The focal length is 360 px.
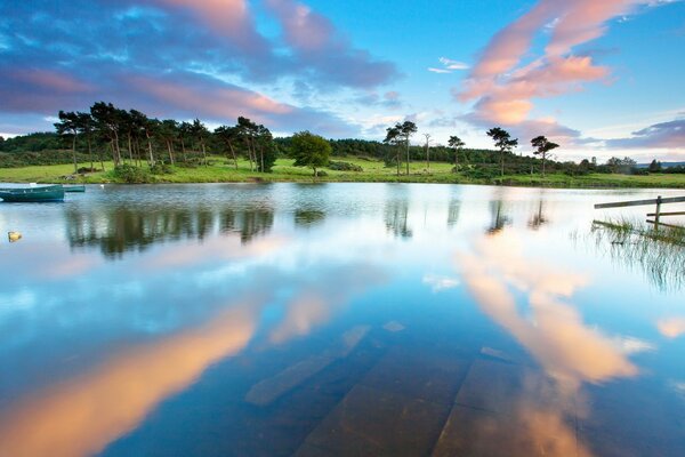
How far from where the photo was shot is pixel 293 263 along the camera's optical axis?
12.7 metres

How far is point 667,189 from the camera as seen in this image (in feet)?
217

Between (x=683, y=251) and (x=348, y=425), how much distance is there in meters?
15.8

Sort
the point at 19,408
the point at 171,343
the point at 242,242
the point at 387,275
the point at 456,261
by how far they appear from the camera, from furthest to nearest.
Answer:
1. the point at 242,242
2. the point at 456,261
3. the point at 387,275
4. the point at 171,343
5. the point at 19,408

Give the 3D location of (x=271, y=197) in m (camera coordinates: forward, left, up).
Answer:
(39.50, 7.85, 3.45)

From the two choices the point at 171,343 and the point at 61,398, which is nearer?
the point at 61,398

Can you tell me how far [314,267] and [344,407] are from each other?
7593mm

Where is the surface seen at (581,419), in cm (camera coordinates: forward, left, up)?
(461, -307, -246)

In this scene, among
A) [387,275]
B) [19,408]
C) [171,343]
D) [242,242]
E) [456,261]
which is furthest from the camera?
[242,242]

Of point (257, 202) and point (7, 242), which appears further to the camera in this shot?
point (257, 202)

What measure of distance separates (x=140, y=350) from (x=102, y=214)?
21.7 meters

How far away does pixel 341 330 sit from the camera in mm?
7270

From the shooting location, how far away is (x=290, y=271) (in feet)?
38.5

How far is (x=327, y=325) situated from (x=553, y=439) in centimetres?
439

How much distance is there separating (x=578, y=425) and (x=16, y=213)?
32506 mm

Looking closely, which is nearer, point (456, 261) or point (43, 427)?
point (43, 427)

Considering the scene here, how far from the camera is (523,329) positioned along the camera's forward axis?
24.6 ft

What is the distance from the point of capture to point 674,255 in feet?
43.5

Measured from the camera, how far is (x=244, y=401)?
4.91 m

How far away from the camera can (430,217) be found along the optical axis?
83.6ft

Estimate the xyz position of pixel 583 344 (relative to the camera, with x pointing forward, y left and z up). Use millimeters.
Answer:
(6926, -4658, -2235)

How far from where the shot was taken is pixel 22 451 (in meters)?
4.10

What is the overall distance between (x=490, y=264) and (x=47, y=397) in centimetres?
1243
